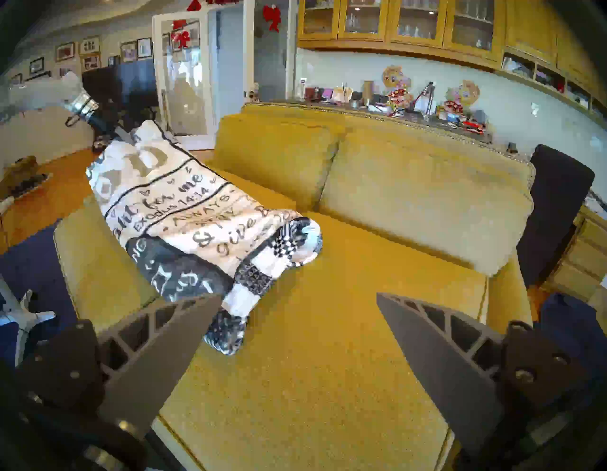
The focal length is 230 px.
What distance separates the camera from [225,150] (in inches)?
41.87

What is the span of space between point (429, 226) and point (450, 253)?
0.10 m

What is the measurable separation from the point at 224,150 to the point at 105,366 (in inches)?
45.06

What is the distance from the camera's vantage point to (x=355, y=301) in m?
0.43

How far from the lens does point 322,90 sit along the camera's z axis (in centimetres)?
208.4

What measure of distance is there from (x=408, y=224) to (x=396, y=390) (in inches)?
19.24

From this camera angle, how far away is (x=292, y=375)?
0.32 m

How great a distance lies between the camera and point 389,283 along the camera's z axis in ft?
1.58

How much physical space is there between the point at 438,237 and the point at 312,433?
23.28 inches

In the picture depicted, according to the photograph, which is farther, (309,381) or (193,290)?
(193,290)

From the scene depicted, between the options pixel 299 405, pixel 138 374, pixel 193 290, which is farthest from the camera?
pixel 193 290

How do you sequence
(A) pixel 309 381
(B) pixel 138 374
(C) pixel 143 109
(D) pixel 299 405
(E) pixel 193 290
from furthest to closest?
(C) pixel 143 109 > (E) pixel 193 290 > (A) pixel 309 381 > (D) pixel 299 405 > (B) pixel 138 374

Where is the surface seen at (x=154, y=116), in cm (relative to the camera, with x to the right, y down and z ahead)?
(-250.4, -201.1, 361.5)

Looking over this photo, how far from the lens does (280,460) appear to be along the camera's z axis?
0.24m

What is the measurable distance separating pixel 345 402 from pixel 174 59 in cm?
439.5

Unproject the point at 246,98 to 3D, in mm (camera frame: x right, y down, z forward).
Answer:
(-495, -1258, 2060)

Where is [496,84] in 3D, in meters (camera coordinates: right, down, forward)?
(1.585, -1.188, 1.469)

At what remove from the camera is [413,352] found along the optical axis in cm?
8.2

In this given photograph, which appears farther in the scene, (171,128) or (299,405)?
(171,128)

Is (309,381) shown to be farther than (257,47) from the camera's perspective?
No

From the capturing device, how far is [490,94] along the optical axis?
60.26 inches

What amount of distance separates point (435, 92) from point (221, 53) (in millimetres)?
2872

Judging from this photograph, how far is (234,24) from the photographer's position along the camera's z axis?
257.9 centimetres
